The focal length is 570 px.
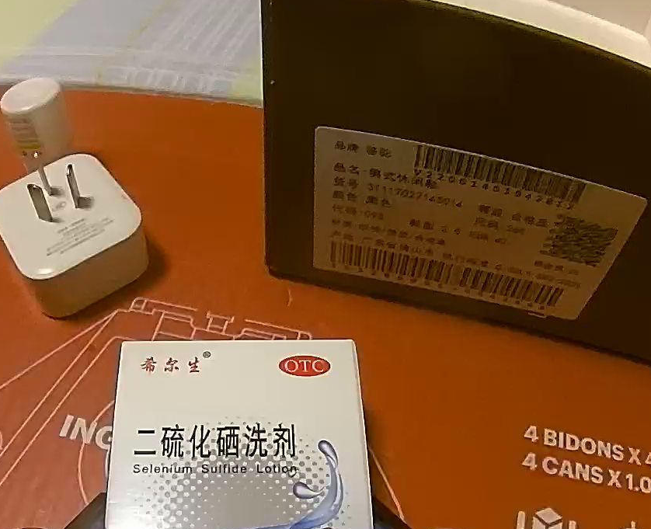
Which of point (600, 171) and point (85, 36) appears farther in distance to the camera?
point (85, 36)

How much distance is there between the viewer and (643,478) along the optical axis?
184 mm

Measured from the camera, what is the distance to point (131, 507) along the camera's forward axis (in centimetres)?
10.9

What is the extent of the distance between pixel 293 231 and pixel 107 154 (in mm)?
117

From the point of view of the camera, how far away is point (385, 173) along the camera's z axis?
0.172 meters

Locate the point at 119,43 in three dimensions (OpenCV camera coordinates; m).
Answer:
(-0.120, -0.141, 0.327)

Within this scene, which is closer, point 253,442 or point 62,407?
point 253,442

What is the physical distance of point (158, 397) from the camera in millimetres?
126

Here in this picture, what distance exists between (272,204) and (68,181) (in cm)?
7.9

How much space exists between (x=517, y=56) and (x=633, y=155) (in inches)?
1.74

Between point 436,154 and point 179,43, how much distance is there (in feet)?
0.740

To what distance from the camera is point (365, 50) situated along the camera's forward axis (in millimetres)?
142

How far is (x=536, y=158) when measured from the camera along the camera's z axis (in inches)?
6.12

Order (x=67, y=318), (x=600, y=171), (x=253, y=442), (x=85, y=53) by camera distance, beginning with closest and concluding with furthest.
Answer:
(x=253, y=442) < (x=600, y=171) < (x=67, y=318) < (x=85, y=53)

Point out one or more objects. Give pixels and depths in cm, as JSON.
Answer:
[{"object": "open brown cardboard box", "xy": [510, 203], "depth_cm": 17.0}]

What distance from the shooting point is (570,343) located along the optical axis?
0.217 metres

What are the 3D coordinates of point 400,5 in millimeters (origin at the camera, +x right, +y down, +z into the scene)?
(20, -63, 130)

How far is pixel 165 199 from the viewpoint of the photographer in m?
0.246
